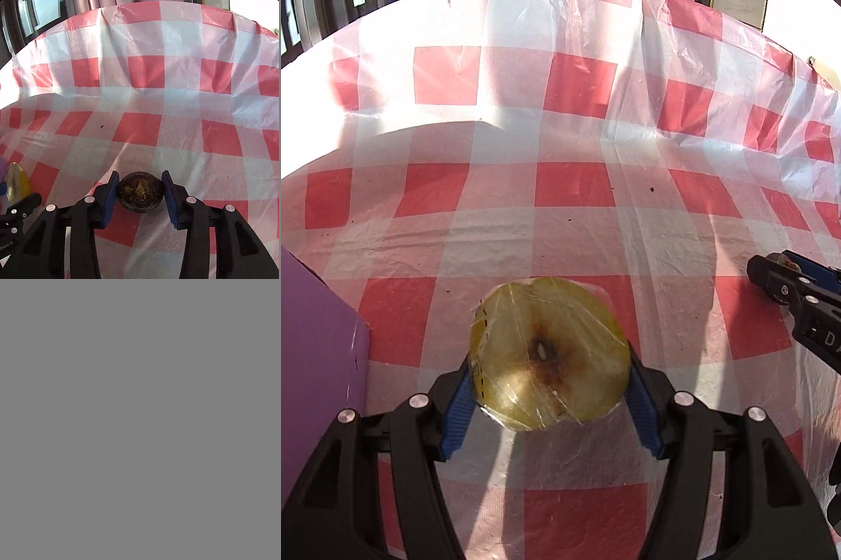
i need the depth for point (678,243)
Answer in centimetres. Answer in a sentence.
I'd say 16.4 centimetres.

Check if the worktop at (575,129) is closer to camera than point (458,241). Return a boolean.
false

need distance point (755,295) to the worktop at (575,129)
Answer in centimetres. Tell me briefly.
19.8 centimetres

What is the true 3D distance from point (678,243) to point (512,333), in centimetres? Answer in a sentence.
It's about 12.4 centimetres.

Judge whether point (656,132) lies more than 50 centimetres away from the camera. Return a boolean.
false

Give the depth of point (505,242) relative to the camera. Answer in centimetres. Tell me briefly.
Around 16.2 centimetres.

